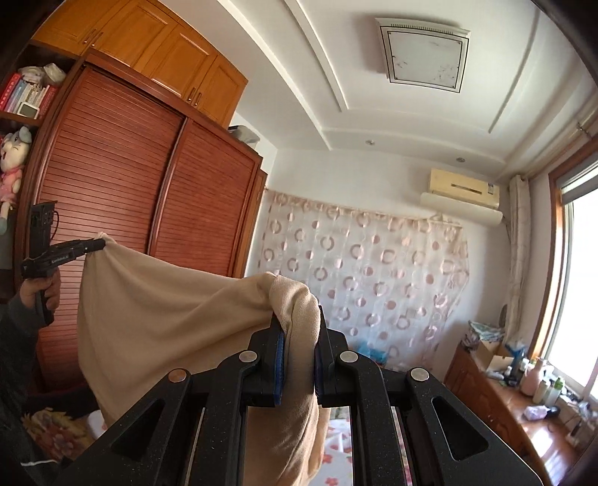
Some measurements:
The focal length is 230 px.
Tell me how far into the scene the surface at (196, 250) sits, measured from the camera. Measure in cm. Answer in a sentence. The z-distance from the camera to the surface at (196, 250) is 147 cm.
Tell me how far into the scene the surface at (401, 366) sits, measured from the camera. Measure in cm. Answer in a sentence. The z-distance from the camera to the surface at (401, 366) is 197 cm.
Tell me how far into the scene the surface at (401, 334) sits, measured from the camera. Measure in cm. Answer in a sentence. The z-distance from the camera to the surface at (401, 334) is 203 cm.
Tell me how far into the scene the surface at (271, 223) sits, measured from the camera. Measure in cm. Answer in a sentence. The z-distance from the camera to the surface at (271, 223) is 251 cm.
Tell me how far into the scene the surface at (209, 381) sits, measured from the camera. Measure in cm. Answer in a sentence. The z-distance from the camera to the surface at (209, 381) is 7 cm.
